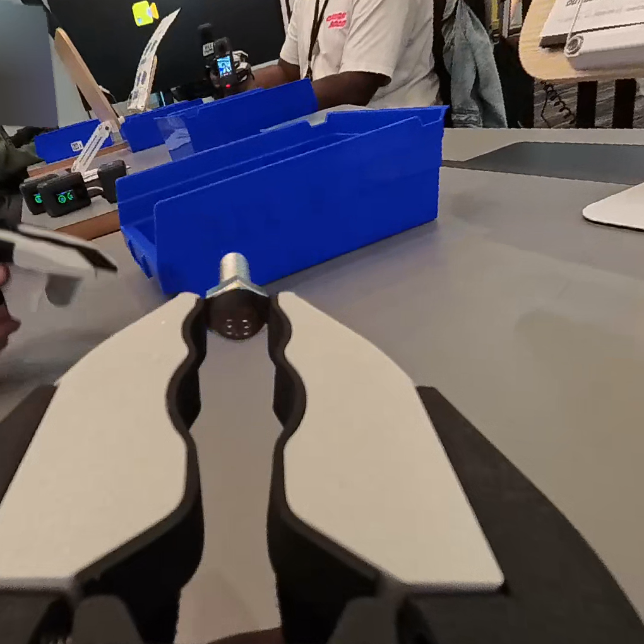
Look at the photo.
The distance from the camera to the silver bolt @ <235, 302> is 5.2 inches.
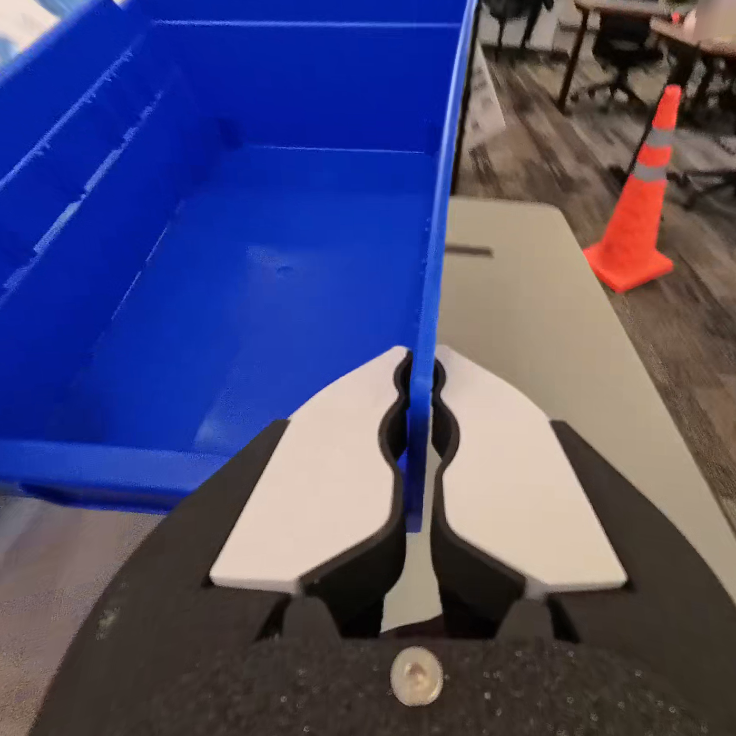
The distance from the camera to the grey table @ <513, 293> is 19.6 inches.
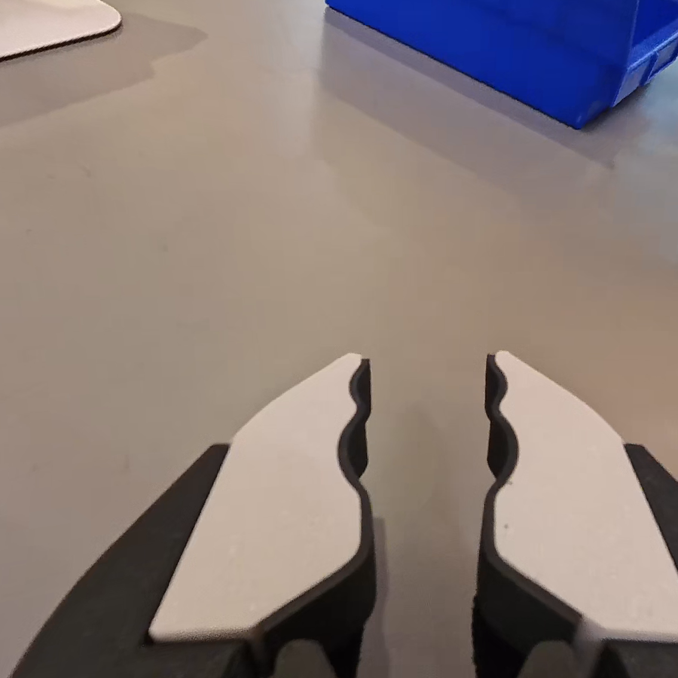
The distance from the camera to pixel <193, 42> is 16.4 inches.
